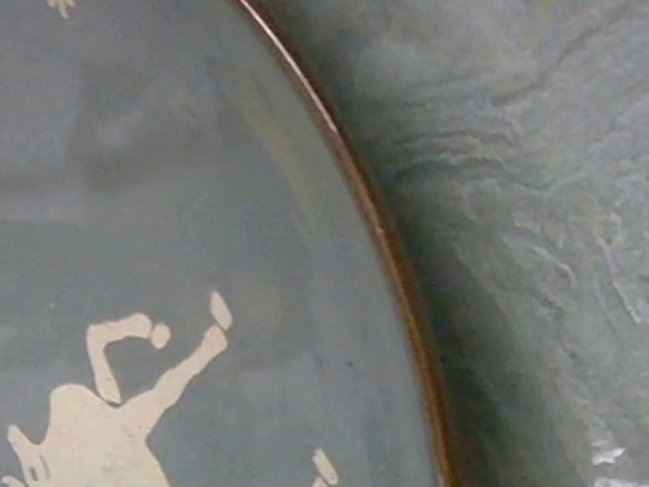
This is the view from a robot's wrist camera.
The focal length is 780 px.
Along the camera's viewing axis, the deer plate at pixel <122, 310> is 6.1 inches out.
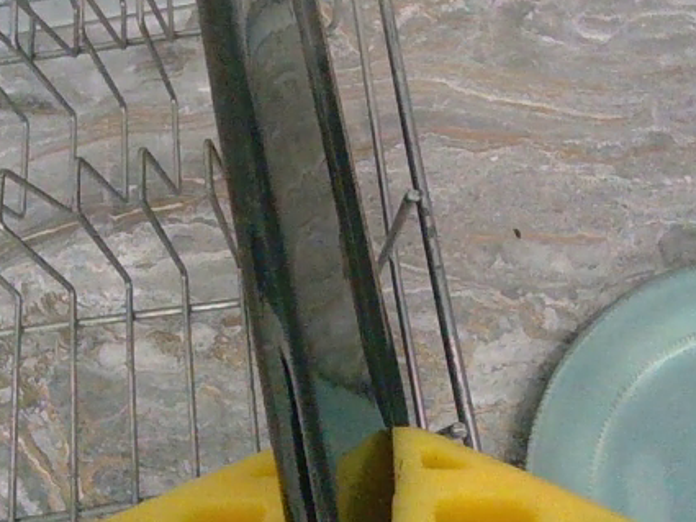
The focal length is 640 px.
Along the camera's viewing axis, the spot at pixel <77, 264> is 12.7 inches out.
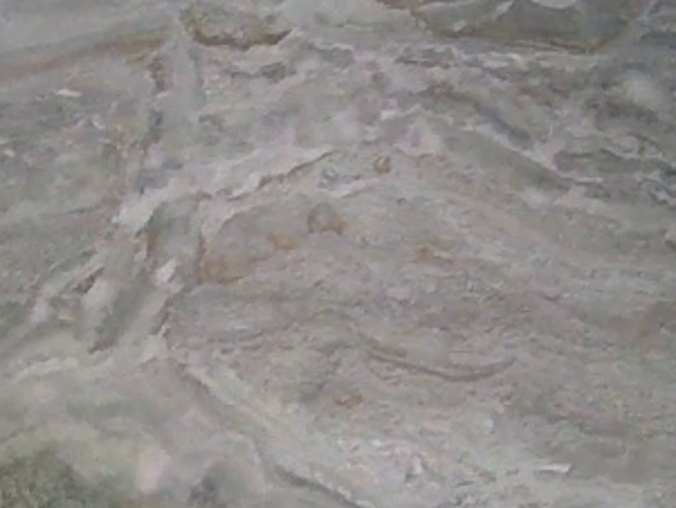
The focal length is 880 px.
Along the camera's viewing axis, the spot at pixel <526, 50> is 14.7 inches out.
